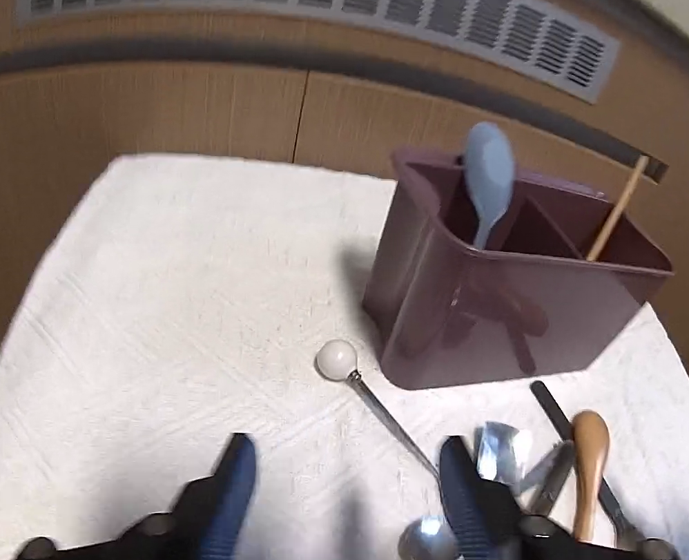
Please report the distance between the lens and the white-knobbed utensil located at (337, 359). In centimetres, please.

23.7 centimetres.

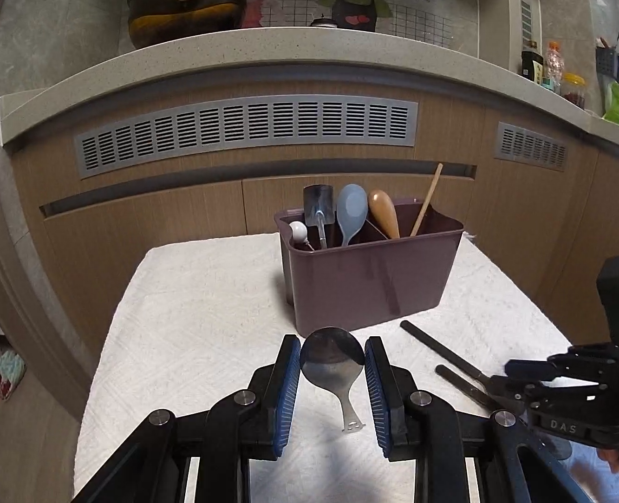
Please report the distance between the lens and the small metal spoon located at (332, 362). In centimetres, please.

12.2 centimetres.

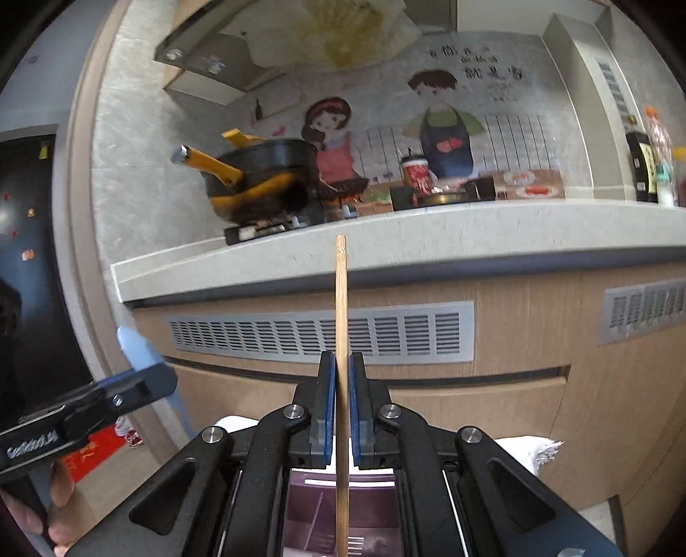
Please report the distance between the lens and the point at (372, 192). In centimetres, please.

82.6 centimetres.

